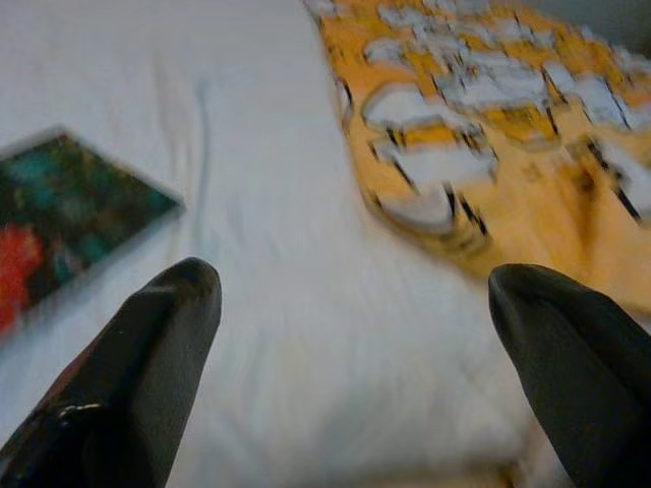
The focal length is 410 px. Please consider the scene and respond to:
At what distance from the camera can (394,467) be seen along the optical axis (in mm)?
259

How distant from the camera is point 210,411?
232mm

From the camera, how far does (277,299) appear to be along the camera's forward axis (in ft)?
0.91

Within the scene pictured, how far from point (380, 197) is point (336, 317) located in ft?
0.38

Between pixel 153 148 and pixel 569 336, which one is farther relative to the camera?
pixel 153 148

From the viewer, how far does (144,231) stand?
29.4 centimetres

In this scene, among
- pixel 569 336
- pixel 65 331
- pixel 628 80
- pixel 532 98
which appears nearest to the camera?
pixel 569 336

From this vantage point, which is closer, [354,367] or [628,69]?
[354,367]

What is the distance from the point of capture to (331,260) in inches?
12.12

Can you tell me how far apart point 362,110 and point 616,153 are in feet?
0.84

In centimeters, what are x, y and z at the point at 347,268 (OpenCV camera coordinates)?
(1.6, 2.0, 30.5)

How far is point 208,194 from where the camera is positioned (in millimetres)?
340

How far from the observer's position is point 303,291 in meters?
0.29

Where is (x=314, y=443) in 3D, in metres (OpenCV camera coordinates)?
(-0.007, 0.119, 0.242)

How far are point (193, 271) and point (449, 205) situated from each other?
25.8 cm

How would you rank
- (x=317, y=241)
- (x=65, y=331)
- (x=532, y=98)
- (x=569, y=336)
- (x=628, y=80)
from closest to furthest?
(x=569, y=336), (x=65, y=331), (x=317, y=241), (x=532, y=98), (x=628, y=80)

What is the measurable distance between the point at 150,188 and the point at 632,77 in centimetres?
86.6

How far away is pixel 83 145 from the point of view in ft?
1.15

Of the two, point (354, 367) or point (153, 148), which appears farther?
point (153, 148)

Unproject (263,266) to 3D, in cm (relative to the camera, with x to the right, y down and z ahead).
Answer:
(-4.4, 1.8, 29.5)

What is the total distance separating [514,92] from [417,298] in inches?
18.06

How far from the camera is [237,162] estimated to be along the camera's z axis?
381 millimetres

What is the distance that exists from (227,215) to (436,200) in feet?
0.54
